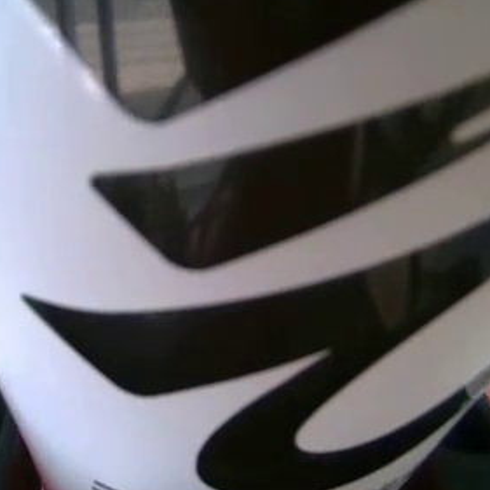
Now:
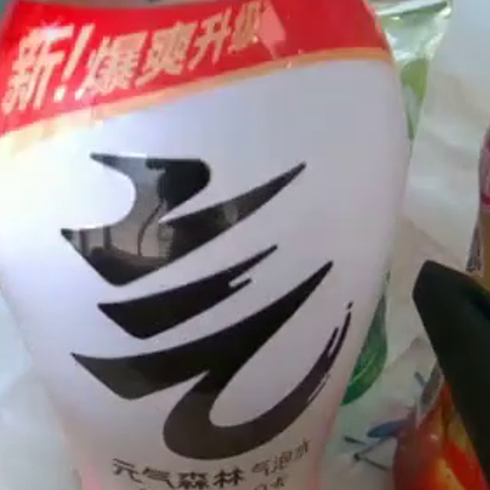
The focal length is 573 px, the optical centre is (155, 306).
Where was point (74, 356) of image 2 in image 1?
moved
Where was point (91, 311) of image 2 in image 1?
moved
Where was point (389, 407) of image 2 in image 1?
out of view
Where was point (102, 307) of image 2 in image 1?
moved
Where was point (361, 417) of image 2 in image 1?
out of view
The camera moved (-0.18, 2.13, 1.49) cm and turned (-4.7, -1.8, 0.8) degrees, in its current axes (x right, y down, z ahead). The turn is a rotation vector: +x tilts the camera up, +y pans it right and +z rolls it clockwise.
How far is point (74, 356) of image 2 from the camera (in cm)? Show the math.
Same point in image 1: it moved, so can't triangulate
Depth ~ 8.0 cm
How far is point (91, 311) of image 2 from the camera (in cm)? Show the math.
Same point in image 1: it moved, so can't triangulate
Depth ~ 7.2 cm
